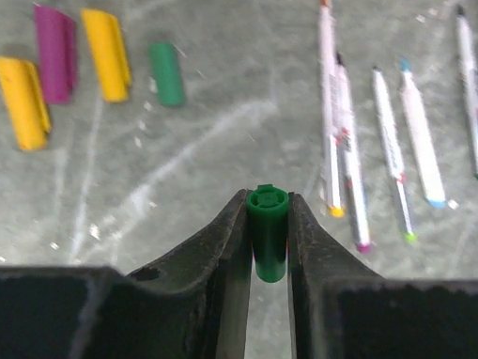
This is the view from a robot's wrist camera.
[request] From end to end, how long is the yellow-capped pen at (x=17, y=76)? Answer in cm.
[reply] 4.0
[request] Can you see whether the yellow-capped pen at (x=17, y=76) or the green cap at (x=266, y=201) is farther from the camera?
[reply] yellow-capped pen
